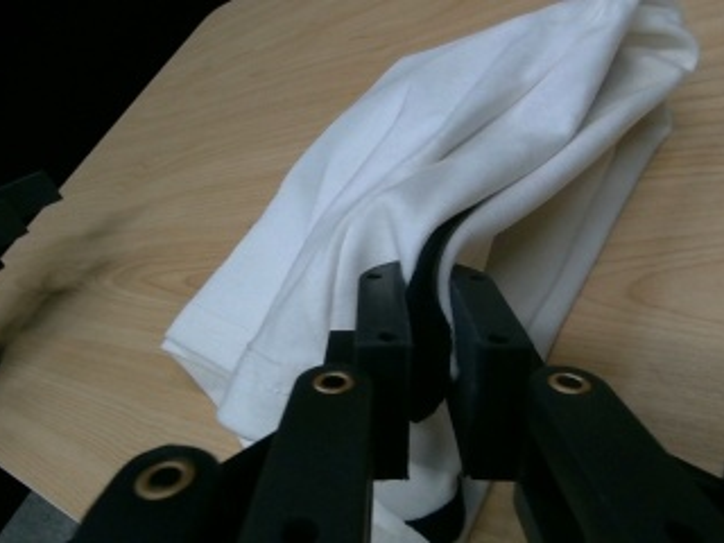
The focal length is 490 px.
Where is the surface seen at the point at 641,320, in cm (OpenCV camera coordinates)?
(7.9, 1.4, 13.7)

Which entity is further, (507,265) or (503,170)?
(507,265)

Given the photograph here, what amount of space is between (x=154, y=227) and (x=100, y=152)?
0.280 m

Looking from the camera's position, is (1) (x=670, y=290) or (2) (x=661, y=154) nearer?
(1) (x=670, y=290)

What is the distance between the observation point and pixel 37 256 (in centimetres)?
46.4

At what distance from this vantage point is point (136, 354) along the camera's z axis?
26.7 centimetres

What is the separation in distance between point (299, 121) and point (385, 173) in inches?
8.05

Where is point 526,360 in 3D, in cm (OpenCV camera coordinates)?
(2.5, 1.3, 7.3)

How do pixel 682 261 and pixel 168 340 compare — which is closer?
pixel 682 261

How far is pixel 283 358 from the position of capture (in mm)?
132

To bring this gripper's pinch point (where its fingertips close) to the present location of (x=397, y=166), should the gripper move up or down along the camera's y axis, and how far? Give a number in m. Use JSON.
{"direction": "up", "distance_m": 0.039}

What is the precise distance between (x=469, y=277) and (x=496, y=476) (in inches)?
1.48

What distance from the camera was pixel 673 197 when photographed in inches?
6.05

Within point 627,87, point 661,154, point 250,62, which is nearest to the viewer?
point 627,87

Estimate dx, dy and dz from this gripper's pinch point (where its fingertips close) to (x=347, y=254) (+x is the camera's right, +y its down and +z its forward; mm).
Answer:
(-15, -13, 5)

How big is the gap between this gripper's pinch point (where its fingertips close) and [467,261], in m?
0.016

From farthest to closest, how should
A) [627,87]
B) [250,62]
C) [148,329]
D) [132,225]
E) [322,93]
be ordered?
1. [250,62]
2. [132,225]
3. [322,93]
4. [148,329]
5. [627,87]

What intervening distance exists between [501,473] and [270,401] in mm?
74

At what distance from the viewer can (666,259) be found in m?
0.143

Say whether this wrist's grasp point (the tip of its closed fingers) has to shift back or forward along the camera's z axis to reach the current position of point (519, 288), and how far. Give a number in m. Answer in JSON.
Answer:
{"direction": "forward", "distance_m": 0.032}

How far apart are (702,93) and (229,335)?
0.203 meters

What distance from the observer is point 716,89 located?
17.0cm

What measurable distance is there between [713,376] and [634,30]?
9.6cm

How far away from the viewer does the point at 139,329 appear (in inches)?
11.14

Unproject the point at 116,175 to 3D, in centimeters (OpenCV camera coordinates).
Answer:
(-23.9, -9.4, 48.4)

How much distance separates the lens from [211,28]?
0.665 metres

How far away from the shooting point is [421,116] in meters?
0.160
